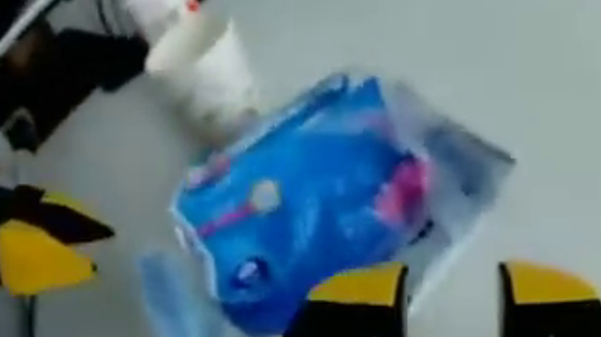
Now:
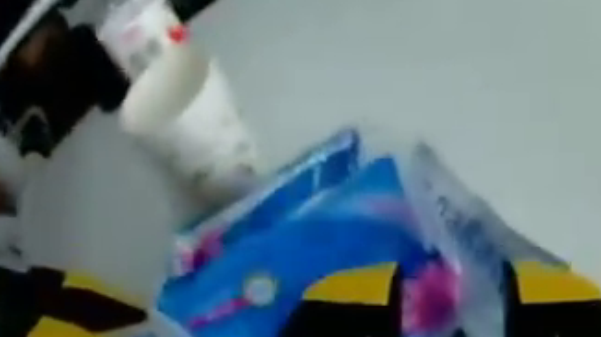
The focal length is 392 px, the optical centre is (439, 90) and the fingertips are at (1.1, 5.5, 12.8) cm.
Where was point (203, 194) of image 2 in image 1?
[211, 135]
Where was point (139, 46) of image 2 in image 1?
[161, 14]
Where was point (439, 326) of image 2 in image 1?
[411, 215]
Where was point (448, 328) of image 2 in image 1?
[420, 218]
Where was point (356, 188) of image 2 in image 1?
[346, 108]
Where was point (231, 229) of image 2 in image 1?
[237, 155]
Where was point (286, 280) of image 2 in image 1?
[287, 188]
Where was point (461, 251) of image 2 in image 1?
[430, 152]
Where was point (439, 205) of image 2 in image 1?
[413, 120]
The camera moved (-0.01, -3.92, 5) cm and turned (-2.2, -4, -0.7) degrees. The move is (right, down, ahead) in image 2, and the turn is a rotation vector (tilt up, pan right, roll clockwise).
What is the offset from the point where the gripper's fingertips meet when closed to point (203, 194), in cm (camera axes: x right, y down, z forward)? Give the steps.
Match in image 1: (211, 135)
Lens distortion: too large to triangulate
Depth by eye ≈ 20.4 cm
Right of the camera ≈ -14.5 cm
Down from the camera ≈ 6.4 cm
Offset = (right, down, depth) − fingertips = (-14.5, 6.4, 20.4) − (1.1, 5.5, 12.8) = (-15.6, 0.9, 7.6) cm
Is that point where the fingertips would close? no
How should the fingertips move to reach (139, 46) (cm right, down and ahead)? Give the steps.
Match in image 1: (161, 14)
Lens distortion: too large to triangulate
Depth by eye ≈ 18.8 cm
Right of the camera ≈ -18.4 cm
Down from the camera ≈ -2.6 cm
Offset = (right, down, depth) − fingertips = (-18.4, -2.6, 18.8) − (1.1, 5.5, 12.8) = (-19.5, -8.1, 6.0) cm
Is that point where the fingertips would close? no
